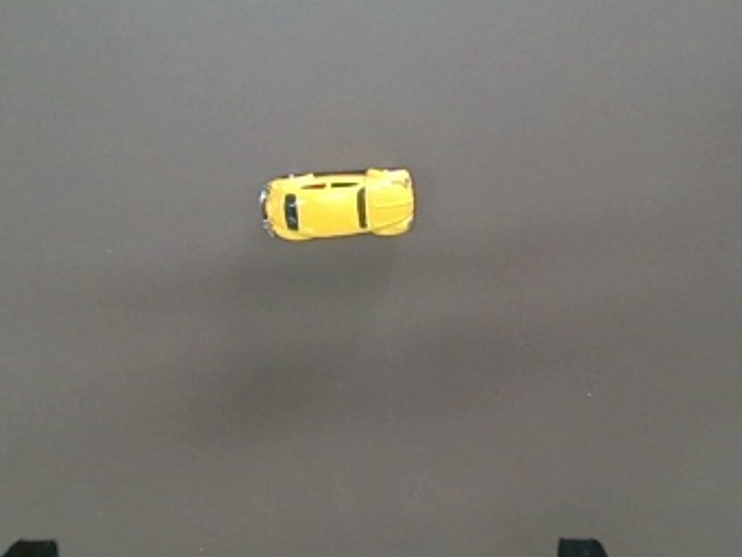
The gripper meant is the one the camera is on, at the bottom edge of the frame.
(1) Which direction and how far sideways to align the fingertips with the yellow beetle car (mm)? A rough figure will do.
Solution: left: 31 mm
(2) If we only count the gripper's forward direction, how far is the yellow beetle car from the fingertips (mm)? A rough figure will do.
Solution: roughly 430 mm
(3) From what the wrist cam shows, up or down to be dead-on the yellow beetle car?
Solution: up
